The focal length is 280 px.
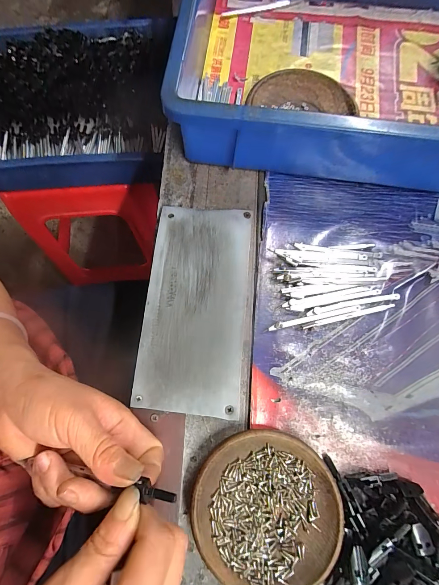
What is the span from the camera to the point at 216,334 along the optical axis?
260mm

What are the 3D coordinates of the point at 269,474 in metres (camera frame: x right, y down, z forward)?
(0.040, 0.151, 0.226)

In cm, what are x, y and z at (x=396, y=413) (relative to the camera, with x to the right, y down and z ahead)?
(15.4, 10.8, 25.4)

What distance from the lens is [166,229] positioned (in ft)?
0.948

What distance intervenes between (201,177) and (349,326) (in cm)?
21.5

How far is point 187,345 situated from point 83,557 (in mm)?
157

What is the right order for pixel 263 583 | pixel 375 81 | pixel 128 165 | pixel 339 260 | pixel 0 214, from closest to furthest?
1. pixel 263 583
2. pixel 339 260
3. pixel 375 81
4. pixel 128 165
5. pixel 0 214

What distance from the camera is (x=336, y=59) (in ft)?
1.217

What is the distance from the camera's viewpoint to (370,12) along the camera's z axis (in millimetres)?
391

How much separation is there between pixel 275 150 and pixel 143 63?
1.112ft

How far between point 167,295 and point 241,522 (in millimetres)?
200

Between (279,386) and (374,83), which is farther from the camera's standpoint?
(374,83)

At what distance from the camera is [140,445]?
20.0 cm

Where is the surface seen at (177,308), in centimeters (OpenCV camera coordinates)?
(-4.1, 1.7, 26.4)

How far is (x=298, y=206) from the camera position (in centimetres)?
31.5

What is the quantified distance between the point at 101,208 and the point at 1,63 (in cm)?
25.4

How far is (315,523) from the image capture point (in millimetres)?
217

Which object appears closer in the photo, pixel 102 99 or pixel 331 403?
pixel 331 403

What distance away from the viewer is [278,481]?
224 millimetres

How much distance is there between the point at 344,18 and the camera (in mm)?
391

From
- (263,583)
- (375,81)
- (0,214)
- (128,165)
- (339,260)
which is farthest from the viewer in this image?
(0,214)

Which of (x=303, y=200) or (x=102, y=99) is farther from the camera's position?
(x=102, y=99)

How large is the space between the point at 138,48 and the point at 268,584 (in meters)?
0.665
